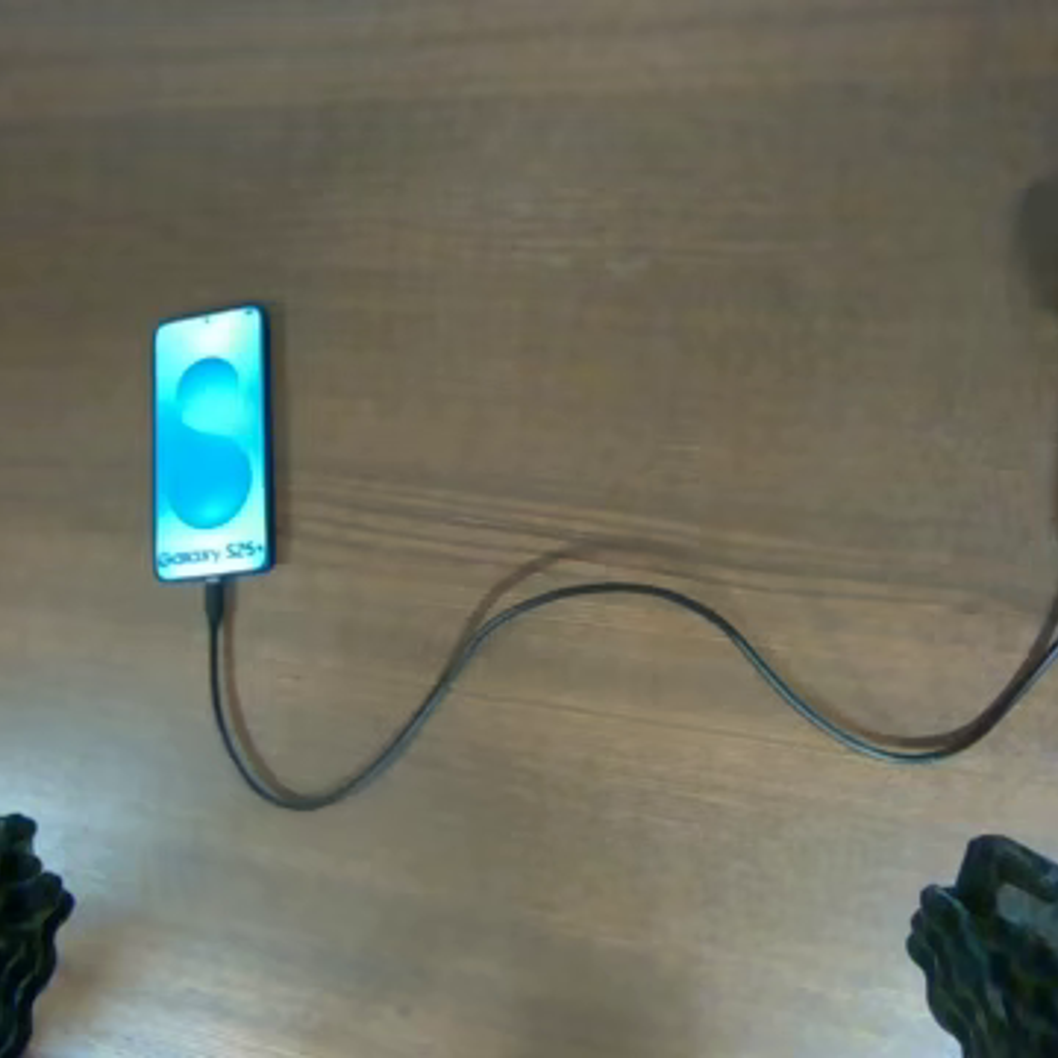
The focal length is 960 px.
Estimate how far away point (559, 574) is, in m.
0.497
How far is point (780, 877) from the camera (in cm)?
44.5
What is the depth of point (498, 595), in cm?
50.3
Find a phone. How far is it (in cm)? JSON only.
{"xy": [213, 342], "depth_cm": 56.5}
